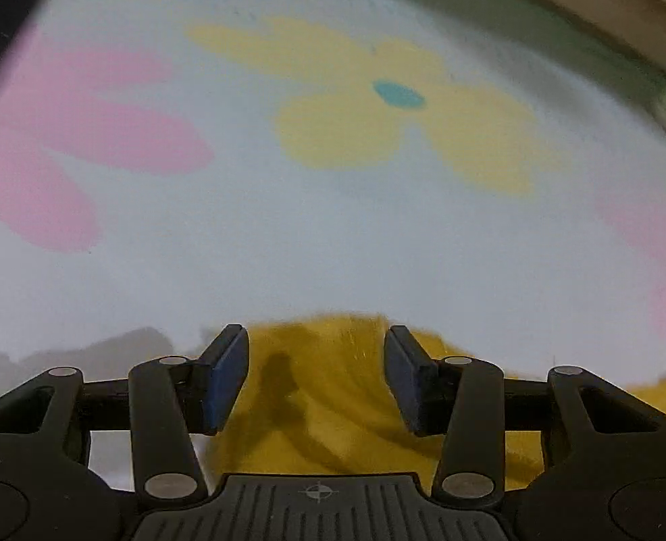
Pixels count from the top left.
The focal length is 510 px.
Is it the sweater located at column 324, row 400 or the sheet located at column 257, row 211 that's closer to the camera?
The sweater.
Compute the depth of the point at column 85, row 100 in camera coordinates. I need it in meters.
Roughly 0.25 m.
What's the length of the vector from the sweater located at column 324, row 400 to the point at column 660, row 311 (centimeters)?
Roughly 27 cm.
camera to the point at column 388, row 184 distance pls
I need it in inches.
Roughly 12 in.
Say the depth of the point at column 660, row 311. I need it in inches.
Roughly 12 in.
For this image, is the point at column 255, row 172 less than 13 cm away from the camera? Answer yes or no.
No.
